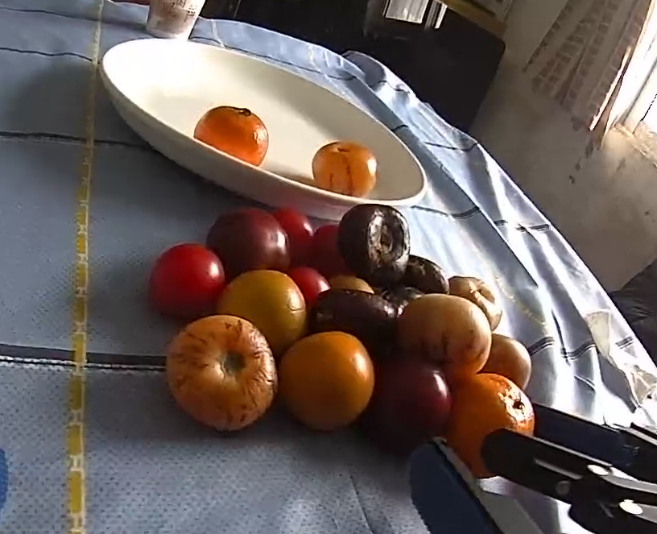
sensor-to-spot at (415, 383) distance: 19 cm
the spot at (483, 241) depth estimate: 43 cm
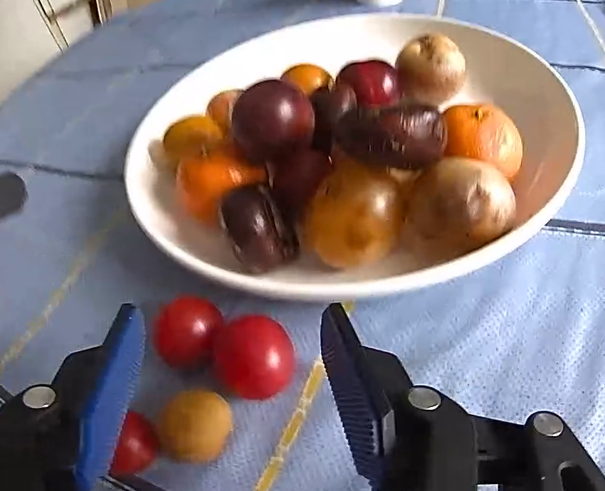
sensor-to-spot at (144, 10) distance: 61 cm
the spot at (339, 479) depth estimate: 14 cm
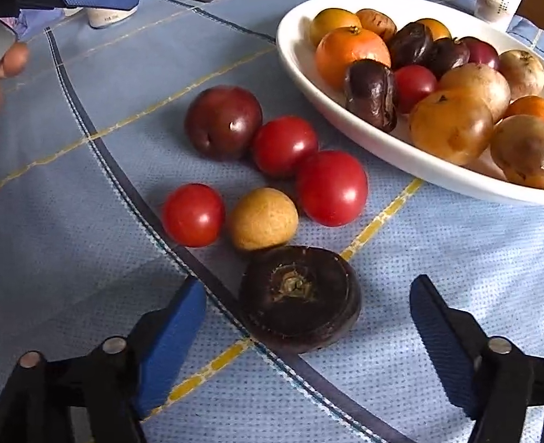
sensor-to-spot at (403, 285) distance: 13 cm
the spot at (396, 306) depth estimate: 12 cm
